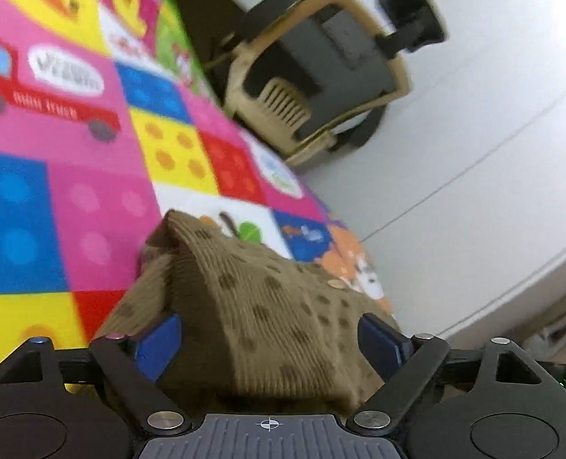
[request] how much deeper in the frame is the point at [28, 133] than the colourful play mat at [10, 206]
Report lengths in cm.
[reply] about 3.5 centimeters
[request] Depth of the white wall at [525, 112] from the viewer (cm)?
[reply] about 84.2 centimeters
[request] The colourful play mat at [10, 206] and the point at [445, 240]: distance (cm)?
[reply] about 95.3 centimeters
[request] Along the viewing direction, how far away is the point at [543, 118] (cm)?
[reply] about 79.2 centimeters
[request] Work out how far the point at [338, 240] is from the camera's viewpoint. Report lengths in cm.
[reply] about 62.2 centimeters
